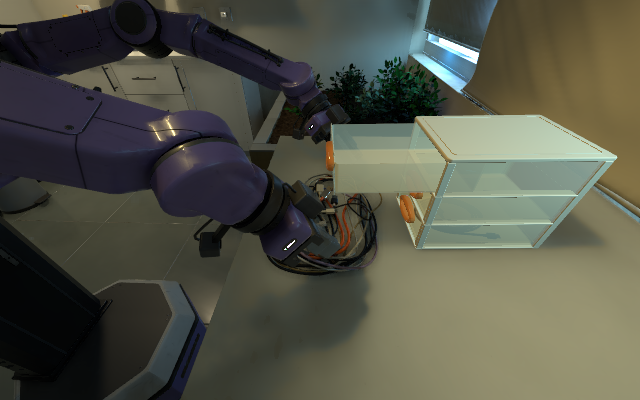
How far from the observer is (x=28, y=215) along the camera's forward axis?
163.0 centimetres

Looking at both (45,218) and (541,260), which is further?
(45,218)

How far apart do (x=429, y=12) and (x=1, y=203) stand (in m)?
3.155

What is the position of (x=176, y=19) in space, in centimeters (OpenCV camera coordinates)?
(-28.9, -36.4, 49.2)

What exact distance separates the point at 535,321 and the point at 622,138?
50.8 centimetres

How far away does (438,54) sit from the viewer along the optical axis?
1.670 m

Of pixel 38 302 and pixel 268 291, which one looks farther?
pixel 38 302

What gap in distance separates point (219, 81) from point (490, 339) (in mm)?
2029

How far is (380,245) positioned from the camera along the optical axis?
448mm

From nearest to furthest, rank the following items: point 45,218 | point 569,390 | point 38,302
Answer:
point 569,390, point 38,302, point 45,218

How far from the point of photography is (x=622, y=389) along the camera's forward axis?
282 millimetres

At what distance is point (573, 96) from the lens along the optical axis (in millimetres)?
640

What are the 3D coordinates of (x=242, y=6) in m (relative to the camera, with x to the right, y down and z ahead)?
(-0.578, -1.442, 1.821)

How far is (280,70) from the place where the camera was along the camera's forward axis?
52.2 cm

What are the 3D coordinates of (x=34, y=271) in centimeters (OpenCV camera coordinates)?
(-77.7, 19.5, 66.5)

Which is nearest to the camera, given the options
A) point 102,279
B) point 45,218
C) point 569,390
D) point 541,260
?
point 569,390

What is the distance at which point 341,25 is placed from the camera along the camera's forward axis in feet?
6.133

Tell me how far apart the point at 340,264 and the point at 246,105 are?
1791 millimetres

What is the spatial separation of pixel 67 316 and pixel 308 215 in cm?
96.0

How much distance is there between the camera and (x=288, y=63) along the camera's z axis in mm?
531

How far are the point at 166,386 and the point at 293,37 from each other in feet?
7.281

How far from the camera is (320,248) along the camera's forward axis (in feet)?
1.086

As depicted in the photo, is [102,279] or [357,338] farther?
[102,279]
